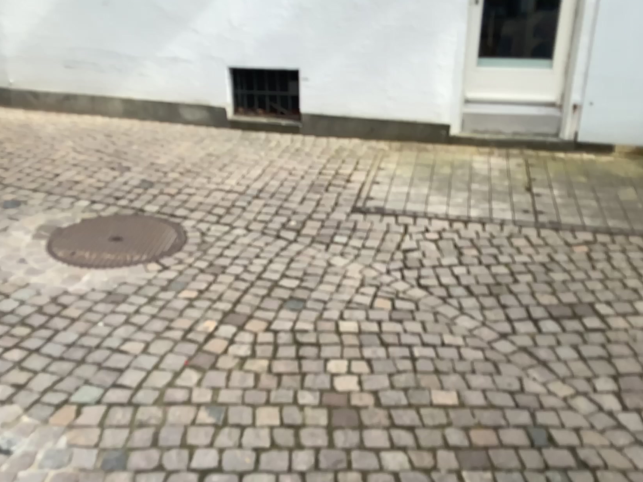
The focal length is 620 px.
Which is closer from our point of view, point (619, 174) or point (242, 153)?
point (619, 174)

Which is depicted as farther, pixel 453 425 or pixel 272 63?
pixel 272 63

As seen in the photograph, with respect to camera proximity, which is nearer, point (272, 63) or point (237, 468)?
point (237, 468)

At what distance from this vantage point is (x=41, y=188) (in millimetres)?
4013

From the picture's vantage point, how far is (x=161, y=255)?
325 cm

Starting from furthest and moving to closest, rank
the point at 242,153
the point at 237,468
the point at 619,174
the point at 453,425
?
the point at 242,153 → the point at 619,174 → the point at 453,425 → the point at 237,468

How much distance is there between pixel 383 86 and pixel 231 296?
2546 mm

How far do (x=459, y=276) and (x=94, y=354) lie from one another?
1735 millimetres

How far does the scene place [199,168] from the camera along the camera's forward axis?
4.39 meters

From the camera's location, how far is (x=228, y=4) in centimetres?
477

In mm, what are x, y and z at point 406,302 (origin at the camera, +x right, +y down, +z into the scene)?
(394, 284, 2861)

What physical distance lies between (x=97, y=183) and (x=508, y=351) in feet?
9.55

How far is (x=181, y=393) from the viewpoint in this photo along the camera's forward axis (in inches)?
86.8

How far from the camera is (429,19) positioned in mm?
4460

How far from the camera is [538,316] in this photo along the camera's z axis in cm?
276

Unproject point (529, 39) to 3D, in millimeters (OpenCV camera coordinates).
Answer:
(1575, -1526, 4647)

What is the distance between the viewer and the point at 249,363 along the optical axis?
238 centimetres

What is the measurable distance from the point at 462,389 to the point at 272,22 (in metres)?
3.43

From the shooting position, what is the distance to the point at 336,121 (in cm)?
495

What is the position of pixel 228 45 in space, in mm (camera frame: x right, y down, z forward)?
(-745, -1565, 4906)

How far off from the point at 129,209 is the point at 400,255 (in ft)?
5.61

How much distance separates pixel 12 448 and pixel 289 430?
0.86 m

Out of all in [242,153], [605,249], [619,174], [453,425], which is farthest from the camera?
[242,153]
